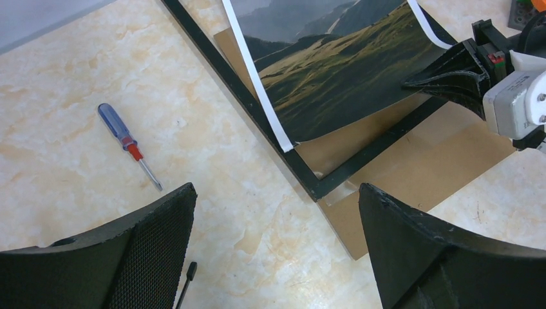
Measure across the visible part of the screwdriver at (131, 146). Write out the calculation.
Actual size ≈ 15.8 cm
Endpoints: (101, 104), (162, 190)
Size in the image = √((162 - 101)² + (190 - 104)²) = 105 px
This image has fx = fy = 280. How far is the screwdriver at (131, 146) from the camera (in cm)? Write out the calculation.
Distance = focal length × actual size / size in the image = 280 × 15.8 / 105 = 42.1 cm
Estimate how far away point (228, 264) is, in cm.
37.2
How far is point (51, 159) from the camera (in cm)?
40.1
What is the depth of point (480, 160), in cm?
41.5
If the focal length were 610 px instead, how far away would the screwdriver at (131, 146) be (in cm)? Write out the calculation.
Distance = focal length × actual size / size in the image = 610 × 15.8 / 105 = 91.8 cm
